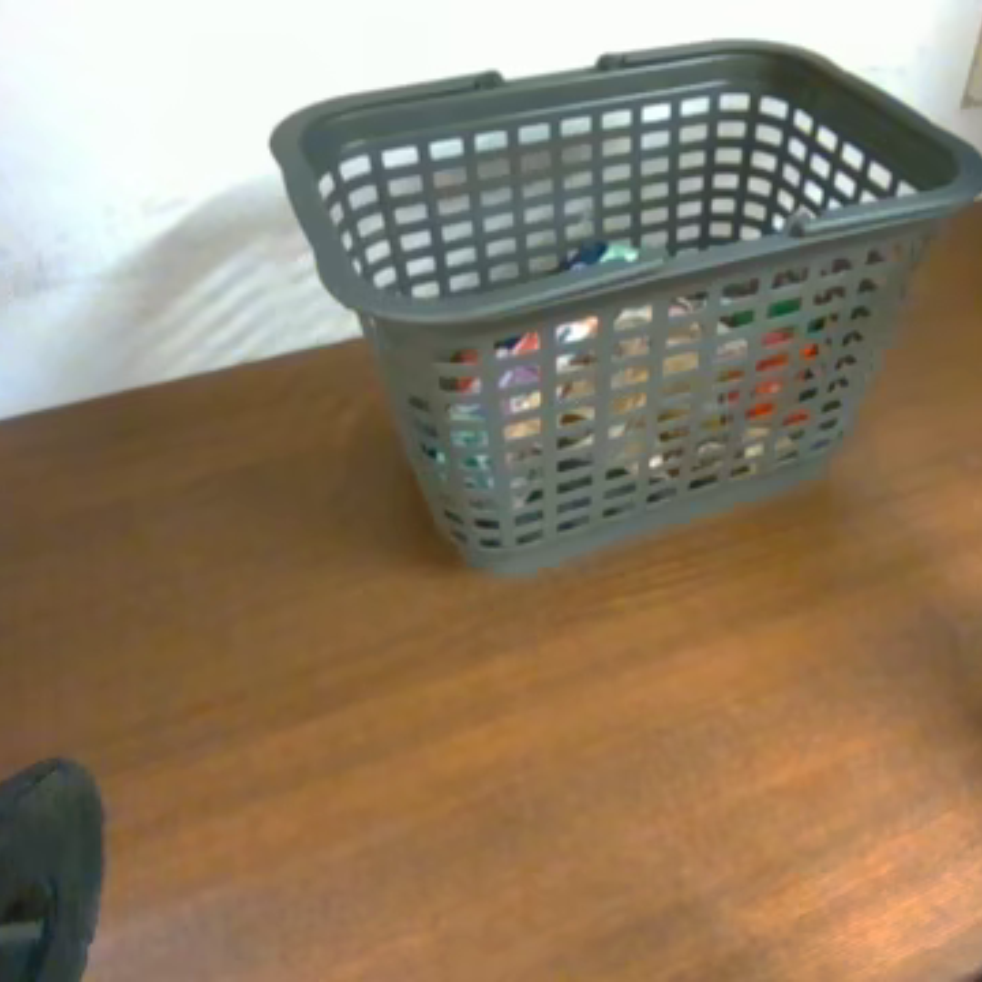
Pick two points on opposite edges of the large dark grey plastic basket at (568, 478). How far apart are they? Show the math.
Physical span ≈ 36.7 cm
Edge pixels: (597, 62), (741, 500)
Span in pixels = √((741 − 597)² + (500 − 62)²) = 461 px
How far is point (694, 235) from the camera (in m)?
0.82
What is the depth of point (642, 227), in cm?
79.8
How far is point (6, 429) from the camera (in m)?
0.80
